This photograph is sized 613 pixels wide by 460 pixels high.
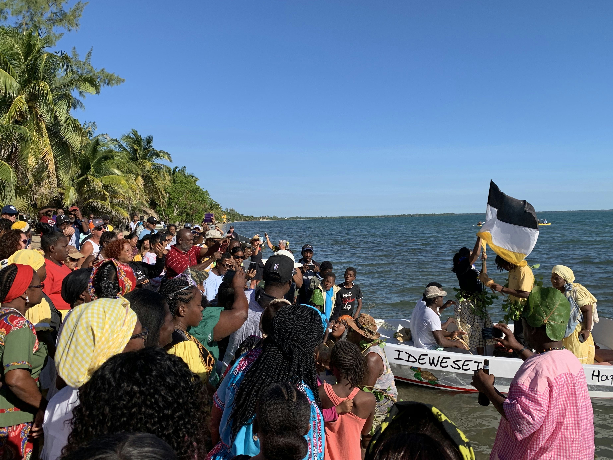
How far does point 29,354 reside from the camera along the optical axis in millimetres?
2459

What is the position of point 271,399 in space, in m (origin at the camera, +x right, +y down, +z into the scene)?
(-0.15, 0.72, 1.79)

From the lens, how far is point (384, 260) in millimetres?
28274

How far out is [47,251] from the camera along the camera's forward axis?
482 centimetres

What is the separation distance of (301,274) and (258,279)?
899 mm

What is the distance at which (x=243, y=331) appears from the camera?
3.62 m

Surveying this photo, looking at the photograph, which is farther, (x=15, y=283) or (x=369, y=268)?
(x=369, y=268)

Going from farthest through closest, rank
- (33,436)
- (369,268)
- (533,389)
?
(369,268), (33,436), (533,389)

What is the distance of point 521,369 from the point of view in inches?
88.3

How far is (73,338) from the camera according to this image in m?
2.04

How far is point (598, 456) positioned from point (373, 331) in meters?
3.28

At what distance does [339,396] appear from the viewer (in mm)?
2775

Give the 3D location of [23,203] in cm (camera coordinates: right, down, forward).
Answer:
(-1141, -108, 1730)

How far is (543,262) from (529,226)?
76.1ft

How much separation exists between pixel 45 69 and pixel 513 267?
2048 centimetres

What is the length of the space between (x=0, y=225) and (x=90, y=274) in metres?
6.10

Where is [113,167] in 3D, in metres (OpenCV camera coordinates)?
(-11.57, -3.72, 25.77)

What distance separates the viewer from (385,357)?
3676 mm

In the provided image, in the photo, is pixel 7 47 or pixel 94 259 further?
pixel 7 47

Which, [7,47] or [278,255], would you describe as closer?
[278,255]

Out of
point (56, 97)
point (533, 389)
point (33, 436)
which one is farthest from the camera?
point (56, 97)

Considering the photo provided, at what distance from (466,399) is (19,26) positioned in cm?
2770

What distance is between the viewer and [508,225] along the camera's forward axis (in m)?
6.43
